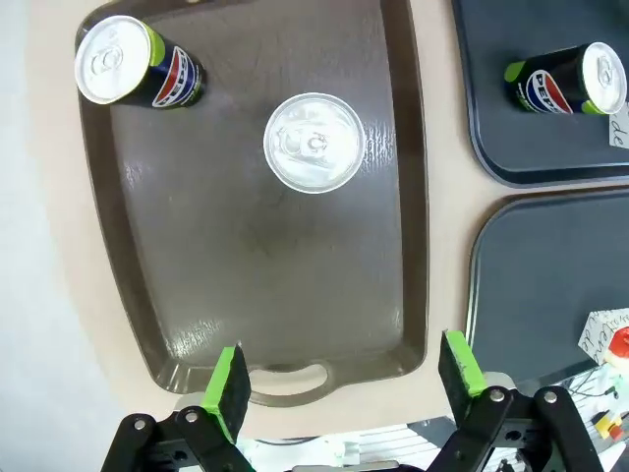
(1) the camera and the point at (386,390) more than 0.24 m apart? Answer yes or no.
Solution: Yes
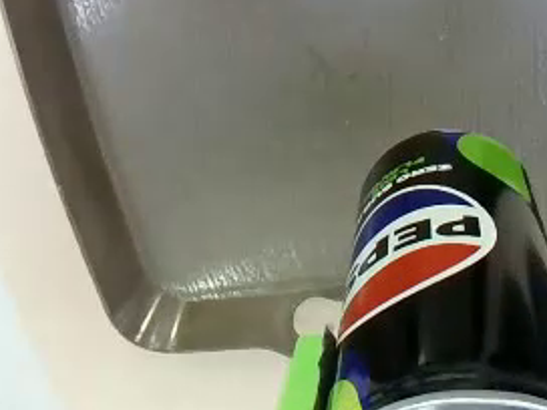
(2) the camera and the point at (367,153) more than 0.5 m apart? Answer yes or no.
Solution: No
